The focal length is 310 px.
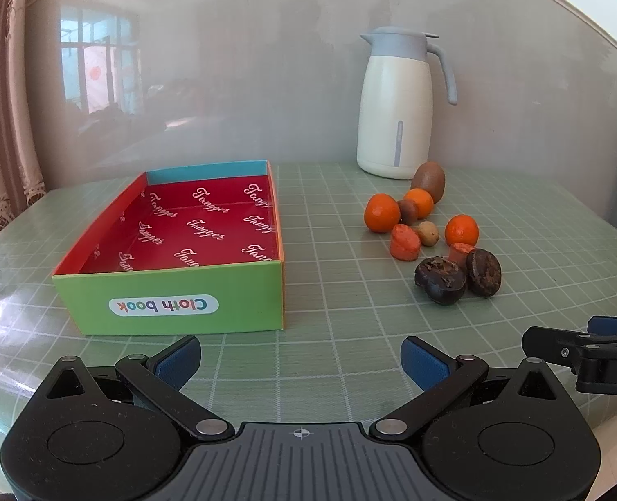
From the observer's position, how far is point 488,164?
607 mm

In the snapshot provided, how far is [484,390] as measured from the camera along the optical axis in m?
0.077

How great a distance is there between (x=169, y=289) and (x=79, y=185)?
0.558m

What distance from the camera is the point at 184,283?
0.171m

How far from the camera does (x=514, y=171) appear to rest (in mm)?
616

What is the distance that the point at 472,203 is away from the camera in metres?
0.422

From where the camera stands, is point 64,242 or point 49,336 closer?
point 49,336

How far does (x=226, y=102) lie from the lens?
1.710 ft

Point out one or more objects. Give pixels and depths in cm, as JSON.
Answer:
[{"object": "table", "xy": [342, 317], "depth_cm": 21.9}, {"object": "box", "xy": [170, 305], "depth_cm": 17.8}]

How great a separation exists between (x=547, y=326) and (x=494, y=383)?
192 mm

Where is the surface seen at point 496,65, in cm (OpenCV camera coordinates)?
(41.7, -41.4, 48.9)

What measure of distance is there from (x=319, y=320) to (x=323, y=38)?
1.691 feet

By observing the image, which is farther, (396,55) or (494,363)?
(396,55)

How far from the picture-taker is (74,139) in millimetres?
503

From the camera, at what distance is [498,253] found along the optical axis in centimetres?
30.0

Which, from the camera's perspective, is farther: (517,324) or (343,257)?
(343,257)

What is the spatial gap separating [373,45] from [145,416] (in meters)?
0.544

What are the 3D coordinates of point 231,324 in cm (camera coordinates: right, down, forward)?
(-5.1, 4.9, 19.5)
